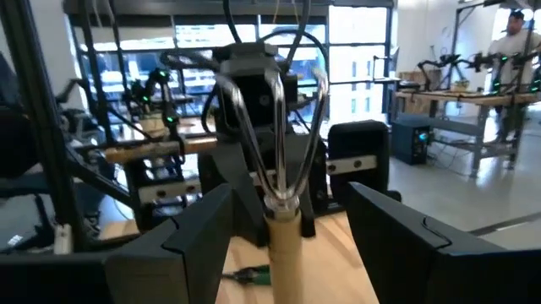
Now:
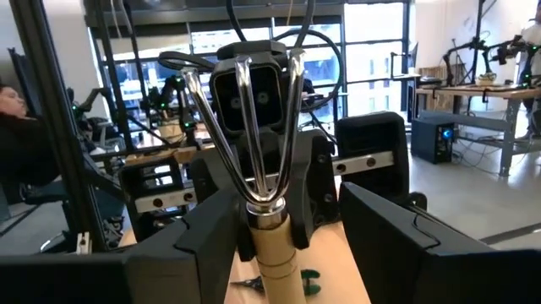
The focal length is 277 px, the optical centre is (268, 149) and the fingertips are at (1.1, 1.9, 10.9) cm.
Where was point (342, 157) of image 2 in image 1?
[332, 158]
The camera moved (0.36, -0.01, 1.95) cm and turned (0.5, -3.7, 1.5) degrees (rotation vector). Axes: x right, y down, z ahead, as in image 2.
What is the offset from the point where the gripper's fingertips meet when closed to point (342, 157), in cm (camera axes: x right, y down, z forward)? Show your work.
Same point in image 1: (332, 158)
Lens distortion: small
Corrected for the turn = (332, 158) rotated by (-0.5, 3.7, -1.5) degrees = (351, 159)
Parallax in x = 351 - 342 = 9 px, too small to triangulate
Depth by eye ≈ 19.1 cm
Right of the camera = (x - centre x) * depth / focal length = (342 - 268) * 19.1 / 277 = 5.1 cm
Down from the camera = (y - centre y) * depth / focal length = (157 - 149) * 19.1 / 277 = 0.6 cm
Offset = (right, down, depth) - fingertips = (5.1, 0.6, 19.1) - (1.1, 1.9, 10.9) = (4.0, -1.3, 8.2) cm
Is that point where the fingertips would close? no
